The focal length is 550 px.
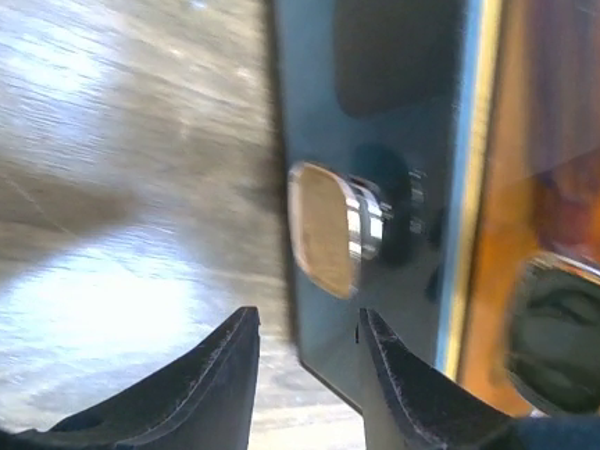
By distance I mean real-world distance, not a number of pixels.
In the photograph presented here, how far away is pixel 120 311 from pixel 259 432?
9.6 cm

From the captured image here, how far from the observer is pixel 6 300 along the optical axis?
0.146m

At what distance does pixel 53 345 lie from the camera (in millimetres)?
159

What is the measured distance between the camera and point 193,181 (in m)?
0.169

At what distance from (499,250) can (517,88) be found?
0.128 ft

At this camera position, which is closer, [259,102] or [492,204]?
[492,204]

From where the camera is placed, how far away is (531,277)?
0.355 ft

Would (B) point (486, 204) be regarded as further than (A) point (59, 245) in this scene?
No

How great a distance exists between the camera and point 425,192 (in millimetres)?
135

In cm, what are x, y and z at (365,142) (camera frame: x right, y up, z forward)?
(1.8, 2.2, 14.7)

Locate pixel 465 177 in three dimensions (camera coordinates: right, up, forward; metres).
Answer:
(0.039, 0.011, 0.126)

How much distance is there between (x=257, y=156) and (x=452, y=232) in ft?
0.245

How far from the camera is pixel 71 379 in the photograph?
16.6 centimetres

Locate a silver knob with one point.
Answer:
[327, 228]

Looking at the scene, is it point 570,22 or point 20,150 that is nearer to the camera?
point 570,22

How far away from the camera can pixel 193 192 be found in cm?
17.1

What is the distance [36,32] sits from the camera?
0.427 ft

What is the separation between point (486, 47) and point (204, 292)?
0.119 m
